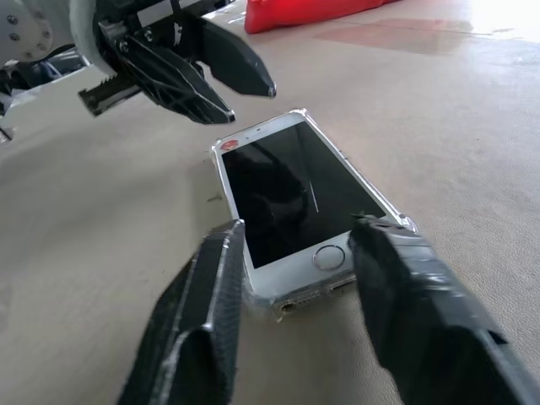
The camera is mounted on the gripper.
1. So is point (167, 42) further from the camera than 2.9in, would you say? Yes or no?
Yes.
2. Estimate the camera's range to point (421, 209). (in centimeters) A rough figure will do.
Point (421, 209) sits about 12cm away.
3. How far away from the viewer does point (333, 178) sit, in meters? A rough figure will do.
Depth: 0.13m.
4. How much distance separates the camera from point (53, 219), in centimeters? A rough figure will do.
I'd say 19cm.
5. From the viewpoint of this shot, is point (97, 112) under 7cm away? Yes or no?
No.
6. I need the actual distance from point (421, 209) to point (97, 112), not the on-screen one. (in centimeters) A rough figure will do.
Close to 16cm.
